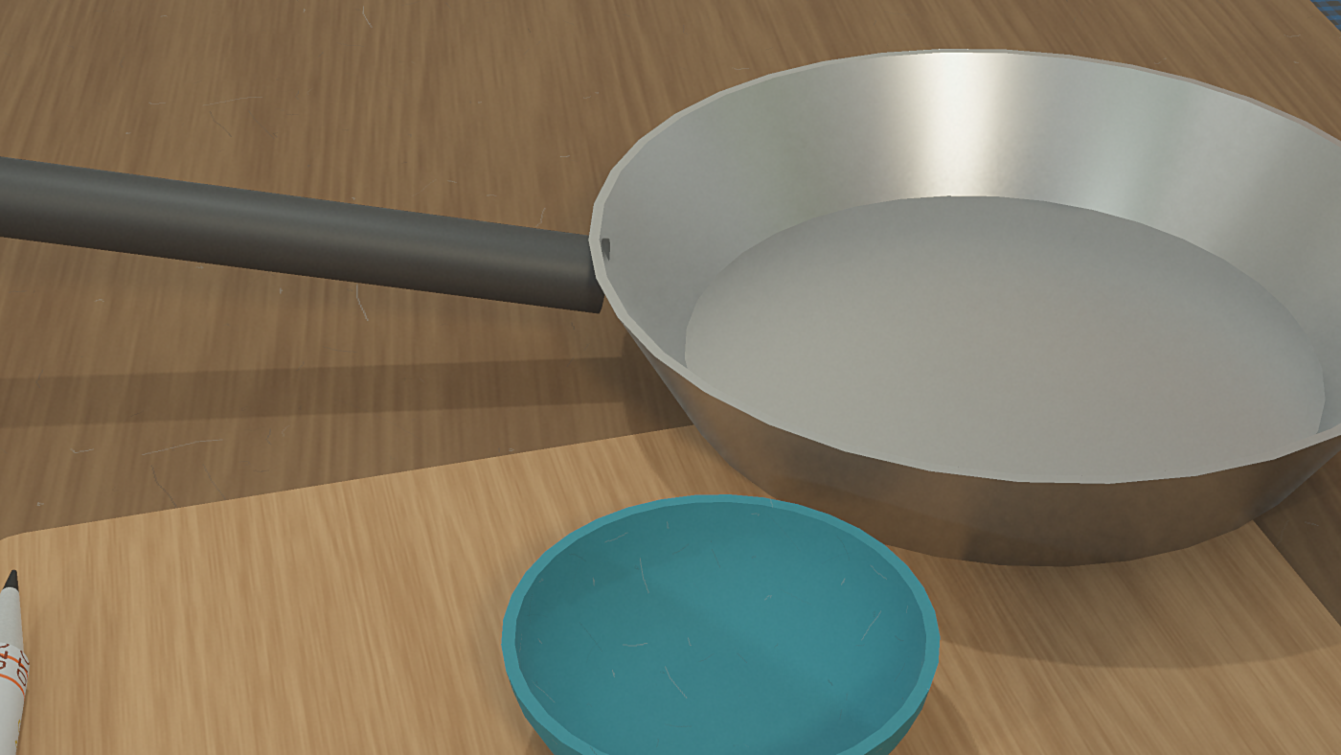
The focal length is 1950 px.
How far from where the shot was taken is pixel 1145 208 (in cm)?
63.7

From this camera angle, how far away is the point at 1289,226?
0.601m

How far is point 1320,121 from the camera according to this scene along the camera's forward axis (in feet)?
2.327

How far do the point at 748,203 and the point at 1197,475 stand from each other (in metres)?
0.212

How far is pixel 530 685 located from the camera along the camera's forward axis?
433 mm

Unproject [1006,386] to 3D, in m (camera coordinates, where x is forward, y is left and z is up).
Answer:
(0.560, -0.096, -0.003)

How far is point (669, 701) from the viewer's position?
454 millimetres

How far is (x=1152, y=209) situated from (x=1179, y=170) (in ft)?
0.050

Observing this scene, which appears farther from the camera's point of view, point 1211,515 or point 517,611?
point 1211,515

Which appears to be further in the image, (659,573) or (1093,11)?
(1093,11)

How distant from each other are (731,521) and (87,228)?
0.196m

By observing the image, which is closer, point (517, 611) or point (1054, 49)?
point (517, 611)

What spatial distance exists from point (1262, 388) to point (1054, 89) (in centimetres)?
13.9

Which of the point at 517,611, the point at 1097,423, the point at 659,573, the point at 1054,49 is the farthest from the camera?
the point at 1054,49

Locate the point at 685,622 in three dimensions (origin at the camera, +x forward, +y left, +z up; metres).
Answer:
(0.473, -0.004, -0.059)

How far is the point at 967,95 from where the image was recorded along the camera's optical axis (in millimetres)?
651

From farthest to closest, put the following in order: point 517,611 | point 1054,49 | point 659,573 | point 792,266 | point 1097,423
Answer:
point 1054,49 > point 792,266 > point 1097,423 > point 659,573 > point 517,611

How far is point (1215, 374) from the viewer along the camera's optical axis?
0.565m

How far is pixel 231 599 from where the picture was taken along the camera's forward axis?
49.2 centimetres

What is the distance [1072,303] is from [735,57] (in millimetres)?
213

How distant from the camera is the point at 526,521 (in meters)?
0.517

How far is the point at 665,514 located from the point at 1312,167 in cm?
25.5

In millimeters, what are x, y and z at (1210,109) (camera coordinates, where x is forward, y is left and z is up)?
(626, -173, 86)
